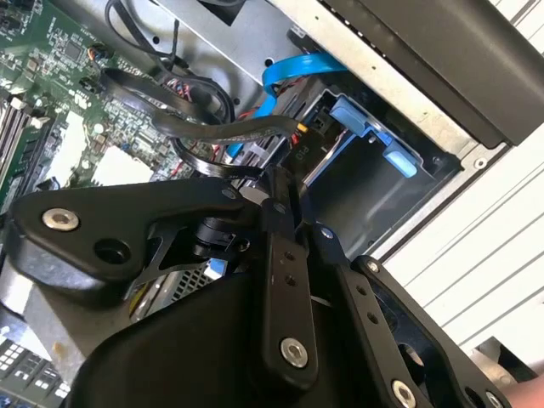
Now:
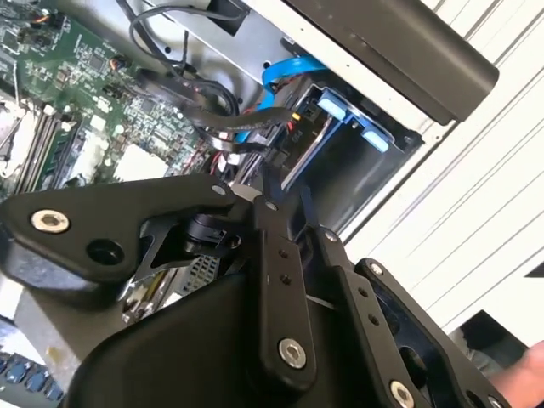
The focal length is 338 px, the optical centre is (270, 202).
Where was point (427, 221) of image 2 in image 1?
[439, 242]
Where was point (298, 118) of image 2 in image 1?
[305, 130]
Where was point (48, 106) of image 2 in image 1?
[15, 99]
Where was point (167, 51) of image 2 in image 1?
[155, 41]
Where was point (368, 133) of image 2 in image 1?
[392, 154]
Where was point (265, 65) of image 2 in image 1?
[267, 62]
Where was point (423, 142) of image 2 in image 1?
[462, 168]
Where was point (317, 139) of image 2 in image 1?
[327, 157]
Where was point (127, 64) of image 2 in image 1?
[107, 54]
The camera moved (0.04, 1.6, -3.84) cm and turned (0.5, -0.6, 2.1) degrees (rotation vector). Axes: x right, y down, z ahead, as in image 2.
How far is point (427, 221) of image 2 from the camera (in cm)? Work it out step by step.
Same point in image 1: (439, 242)
Lens distortion: small
Without the rotation = (439, 242) rotated by (-0.5, 0.6, -2.1) degrees = (445, 239)
Disparity in x = 445 − 427 = 18 px
Pixels from centre = 445 − 270 = 175 px
Depth = (focal length × move right − pixels from centre × move ahead) / disparity = (338 × 0.04 − 175 × (-3.84)) / 18 = (13.52 − (-672)) / 18 = 685.52 / 18 = 38.1 cm
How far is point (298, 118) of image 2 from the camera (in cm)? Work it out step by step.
Same point in image 1: (305, 130)
Lens distortion: small
Without the rotation = (305, 130) rotated by (-0.5, 0.6, -2.1) degrees = (306, 132)
Disparity in y = 132 − 118 = 14 px
Pixels from centre = 132 − 202 = -70 px
Depth = (focal length × move down − pixels from centre × move ahead) / disparity = (338 × 1.6 − (-70) × (-3.84)) / 14 = (540.8 − 268.8) / 14 = 272 / 14 = 19.4 cm
